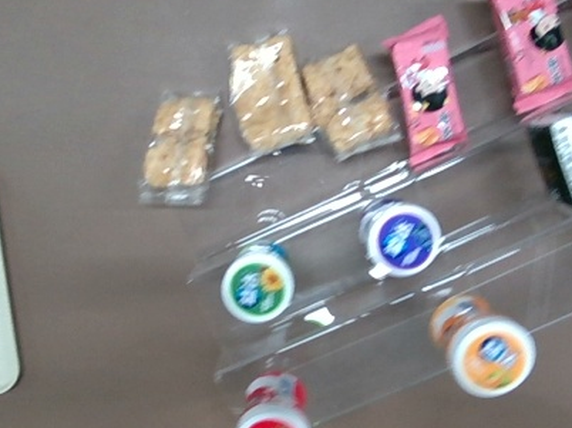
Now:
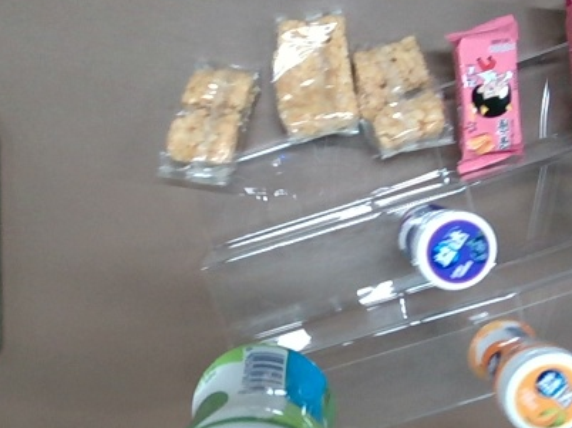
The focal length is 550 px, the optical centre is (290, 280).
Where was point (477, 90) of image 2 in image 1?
[415, 89]
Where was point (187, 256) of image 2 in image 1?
[177, 270]
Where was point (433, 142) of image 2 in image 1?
[383, 140]
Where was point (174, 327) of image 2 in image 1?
[174, 336]
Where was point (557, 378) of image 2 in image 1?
[498, 344]
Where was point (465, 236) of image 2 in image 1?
[411, 226]
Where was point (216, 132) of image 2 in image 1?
[187, 157]
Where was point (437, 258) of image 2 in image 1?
[387, 249]
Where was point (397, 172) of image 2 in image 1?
[357, 171]
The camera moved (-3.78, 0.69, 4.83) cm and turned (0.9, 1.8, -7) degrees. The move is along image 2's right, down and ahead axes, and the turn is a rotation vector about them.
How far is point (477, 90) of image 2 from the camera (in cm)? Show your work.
In image 1: (415, 89)
Lens distortion: small
Without the rotation = (415, 89) rotated by (-0.9, -1.8, 7) degrees = (418, 115)
Disparity in x = 418 - 477 = -59 px
Pixels from centre = 418 - 290 = 128 px
Depth = (focal length × move right - pixels from centre × move ahead) / disparity = (550 × (-3.78) - 128 × 4.83) / (-59) = (-2079 - 618.24) / (-59) = -2697.24 / (-59) = 45.7 cm
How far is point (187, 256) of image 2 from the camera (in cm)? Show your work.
In image 1: (177, 270)
Lens distortion: small
Without the rotation = (177, 270) rotated by (-0.9, -1.8, 7) degrees = (161, 264)
Disparity in x = 161 - 187 = -26 px
Pixels from centre = 161 - 290 = -129 px
Depth = (focal length × move right - pixels from centre × move ahead) / disparity = (550 × (-3.78) - (-129) × 4.83) / (-26) = (-2079 - (-623.07)) / (-26) = -1455.93 / (-26) = 56.0 cm
